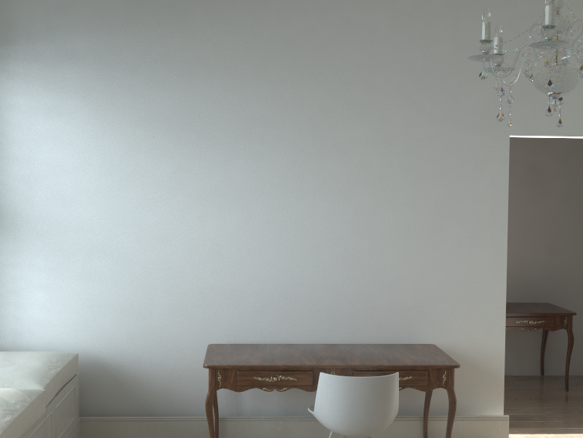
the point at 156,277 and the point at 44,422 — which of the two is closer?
the point at 44,422

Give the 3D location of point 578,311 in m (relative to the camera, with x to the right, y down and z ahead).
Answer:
(2.59, 0.84, 6.21)

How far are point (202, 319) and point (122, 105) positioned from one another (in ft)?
4.75

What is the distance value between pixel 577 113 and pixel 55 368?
3.59m

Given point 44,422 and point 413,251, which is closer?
point 44,422

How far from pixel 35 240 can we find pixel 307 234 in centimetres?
172

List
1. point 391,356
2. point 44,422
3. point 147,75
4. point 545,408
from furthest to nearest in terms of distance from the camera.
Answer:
point 545,408 → point 147,75 → point 391,356 → point 44,422

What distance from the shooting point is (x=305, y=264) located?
4395mm

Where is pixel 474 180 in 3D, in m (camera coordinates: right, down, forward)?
(1.19, -0.25, 4.45)

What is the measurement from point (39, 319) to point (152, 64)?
1.76 metres

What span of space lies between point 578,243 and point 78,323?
4384 millimetres

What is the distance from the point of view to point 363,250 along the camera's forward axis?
4420mm

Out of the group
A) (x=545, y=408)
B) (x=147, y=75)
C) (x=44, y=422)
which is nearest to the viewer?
(x=44, y=422)

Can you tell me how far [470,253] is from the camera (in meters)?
4.47

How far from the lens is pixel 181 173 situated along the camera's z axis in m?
4.32

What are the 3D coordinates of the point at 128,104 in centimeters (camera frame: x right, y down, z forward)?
(-103, -72, 428)

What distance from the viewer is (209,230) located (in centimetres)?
435

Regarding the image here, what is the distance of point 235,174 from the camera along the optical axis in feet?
14.2

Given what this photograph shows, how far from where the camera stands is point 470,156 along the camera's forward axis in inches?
175

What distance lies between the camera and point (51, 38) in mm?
4236

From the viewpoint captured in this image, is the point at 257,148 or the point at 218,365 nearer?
the point at 218,365

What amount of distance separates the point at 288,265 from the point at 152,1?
1.87 m

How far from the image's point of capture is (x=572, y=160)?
6.16m
